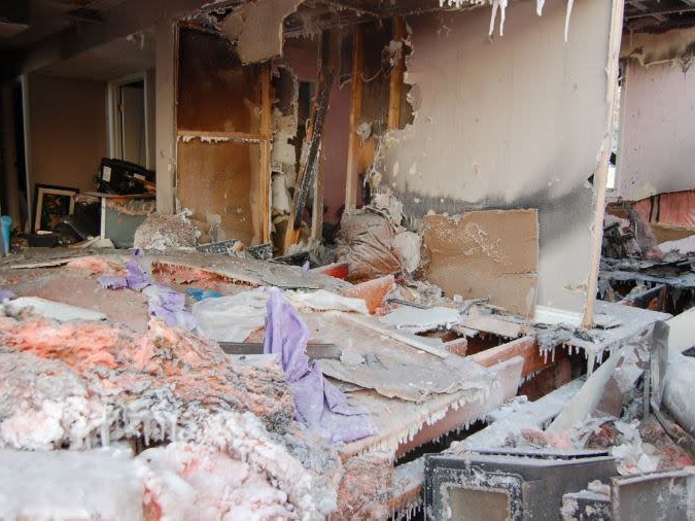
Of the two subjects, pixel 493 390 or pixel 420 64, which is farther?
pixel 420 64

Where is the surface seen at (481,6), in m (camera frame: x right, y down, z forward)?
(1.11, -2.10, 4.75)

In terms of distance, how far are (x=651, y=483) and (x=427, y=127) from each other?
378 centimetres

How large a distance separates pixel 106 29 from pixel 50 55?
1.81 metres

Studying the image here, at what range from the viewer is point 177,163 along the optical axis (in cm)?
574

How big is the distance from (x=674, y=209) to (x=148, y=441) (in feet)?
26.8

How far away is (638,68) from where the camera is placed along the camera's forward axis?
8060mm

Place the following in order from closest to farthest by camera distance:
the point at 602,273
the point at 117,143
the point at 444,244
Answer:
the point at 444,244 < the point at 602,273 < the point at 117,143

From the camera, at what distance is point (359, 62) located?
5.87 m

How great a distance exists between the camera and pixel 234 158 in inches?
243

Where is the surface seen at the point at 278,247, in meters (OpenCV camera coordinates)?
(-0.82, -0.15, 6.77)

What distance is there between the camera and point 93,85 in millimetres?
9060

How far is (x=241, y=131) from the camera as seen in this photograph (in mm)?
6193

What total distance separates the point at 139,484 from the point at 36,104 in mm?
8930

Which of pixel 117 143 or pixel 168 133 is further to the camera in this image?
pixel 117 143

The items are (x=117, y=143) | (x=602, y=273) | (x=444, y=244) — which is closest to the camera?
(x=444, y=244)

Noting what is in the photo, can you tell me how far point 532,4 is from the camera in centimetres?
434

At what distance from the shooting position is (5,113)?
9.43 meters

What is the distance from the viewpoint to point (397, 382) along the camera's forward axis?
2827 mm

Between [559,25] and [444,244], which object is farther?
[444,244]

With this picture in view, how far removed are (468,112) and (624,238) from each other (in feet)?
11.8

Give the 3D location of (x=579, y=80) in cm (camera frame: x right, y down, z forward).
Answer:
(164, -127, 407)

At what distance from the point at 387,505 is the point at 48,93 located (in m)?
8.91
